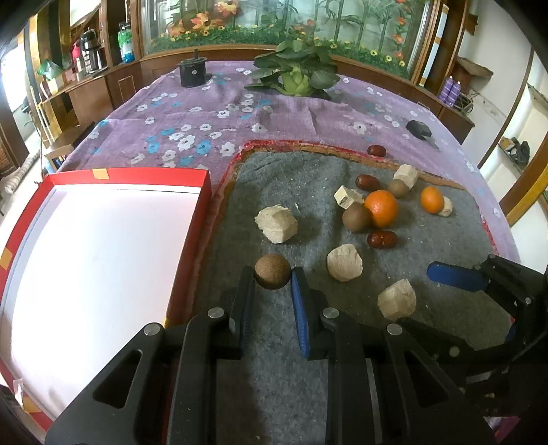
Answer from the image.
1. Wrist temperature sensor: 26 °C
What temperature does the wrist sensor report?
The wrist sensor reports a temperature of 26 °C.
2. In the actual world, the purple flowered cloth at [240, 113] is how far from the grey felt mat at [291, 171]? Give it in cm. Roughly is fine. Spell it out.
sixteen centimetres
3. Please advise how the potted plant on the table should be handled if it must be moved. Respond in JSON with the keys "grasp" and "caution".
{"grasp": "Hold it low down by its base or pot rather than by the foliage.", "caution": "Keep it upright and avoid bending or tearing the leaves."}
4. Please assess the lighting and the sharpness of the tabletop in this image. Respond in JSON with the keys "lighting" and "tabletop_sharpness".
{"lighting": "bright, apparently daylight", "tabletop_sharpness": "generally clear"}
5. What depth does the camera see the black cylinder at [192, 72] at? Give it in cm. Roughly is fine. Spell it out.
thirty-four centimetres
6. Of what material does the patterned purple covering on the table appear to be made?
Woven fabric or cloth.
